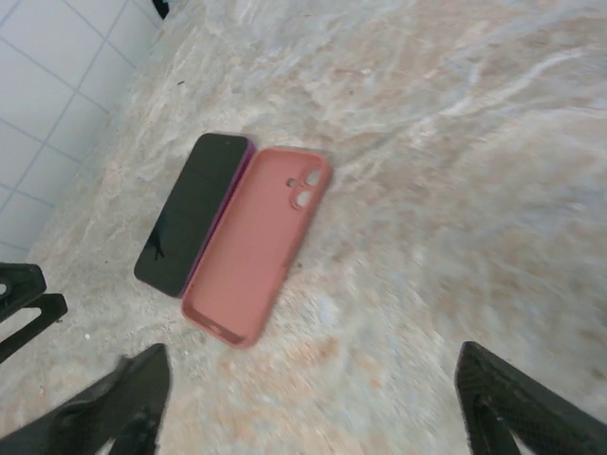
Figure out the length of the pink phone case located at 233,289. 15 cm
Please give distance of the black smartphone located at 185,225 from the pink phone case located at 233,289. 8 cm
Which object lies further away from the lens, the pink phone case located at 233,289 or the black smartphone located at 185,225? The black smartphone
